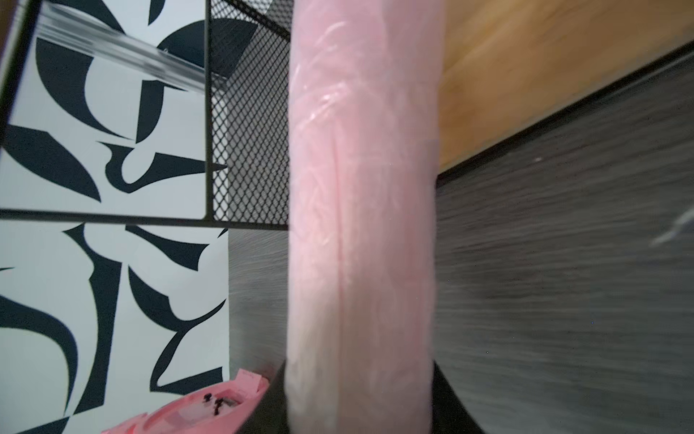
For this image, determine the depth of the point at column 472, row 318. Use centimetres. 11 centimetres
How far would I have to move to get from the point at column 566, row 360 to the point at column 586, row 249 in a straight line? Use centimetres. 4 centimetres
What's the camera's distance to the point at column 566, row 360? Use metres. 0.09 metres
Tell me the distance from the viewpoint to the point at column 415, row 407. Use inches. 2 inches
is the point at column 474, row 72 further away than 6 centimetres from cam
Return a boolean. true
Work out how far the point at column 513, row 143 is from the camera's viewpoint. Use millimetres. 108 millimetres
